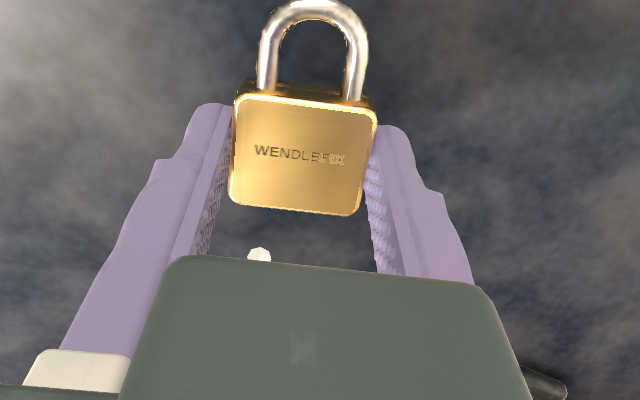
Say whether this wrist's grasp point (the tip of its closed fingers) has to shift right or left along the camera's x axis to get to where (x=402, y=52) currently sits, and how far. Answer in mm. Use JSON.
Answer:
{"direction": "right", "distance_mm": 36}

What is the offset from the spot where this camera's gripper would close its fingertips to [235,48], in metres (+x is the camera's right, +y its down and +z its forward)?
(-0.024, -0.035, 0.024)

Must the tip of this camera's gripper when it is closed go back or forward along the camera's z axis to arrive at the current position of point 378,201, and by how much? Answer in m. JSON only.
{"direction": "back", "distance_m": 0.028}

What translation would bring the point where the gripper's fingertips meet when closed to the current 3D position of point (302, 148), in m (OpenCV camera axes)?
(0.001, 0.004, -0.013)

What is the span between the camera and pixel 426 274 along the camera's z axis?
4.13 inches

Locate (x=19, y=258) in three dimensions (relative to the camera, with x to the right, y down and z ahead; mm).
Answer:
(-130, 25, 237)

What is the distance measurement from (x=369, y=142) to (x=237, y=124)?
0.121 ft

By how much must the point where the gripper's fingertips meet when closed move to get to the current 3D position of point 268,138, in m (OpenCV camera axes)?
(-0.008, 0.001, -0.015)

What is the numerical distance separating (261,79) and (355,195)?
43mm

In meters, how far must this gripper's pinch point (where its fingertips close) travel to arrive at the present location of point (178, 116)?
0.061

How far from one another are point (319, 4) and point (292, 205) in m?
0.058

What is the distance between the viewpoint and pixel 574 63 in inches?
8.04

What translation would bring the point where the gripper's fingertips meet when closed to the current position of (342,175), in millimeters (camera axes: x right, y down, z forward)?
(13, 11, -9)

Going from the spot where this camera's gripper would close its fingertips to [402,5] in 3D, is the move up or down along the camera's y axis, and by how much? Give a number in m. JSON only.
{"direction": "up", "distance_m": 0.048}

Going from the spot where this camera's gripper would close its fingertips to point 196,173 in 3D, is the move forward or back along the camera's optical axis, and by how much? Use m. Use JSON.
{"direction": "back", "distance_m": 0.044}

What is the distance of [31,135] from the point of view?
8.06 inches

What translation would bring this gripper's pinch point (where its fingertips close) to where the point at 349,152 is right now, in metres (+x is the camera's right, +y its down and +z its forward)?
(0.014, 0.005, -0.013)

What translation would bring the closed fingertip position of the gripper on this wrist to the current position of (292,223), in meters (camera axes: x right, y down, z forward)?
(-0.006, 0.029, 0.069)

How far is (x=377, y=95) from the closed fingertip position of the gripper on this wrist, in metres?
0.052

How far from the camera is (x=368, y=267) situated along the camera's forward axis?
0.836 ft
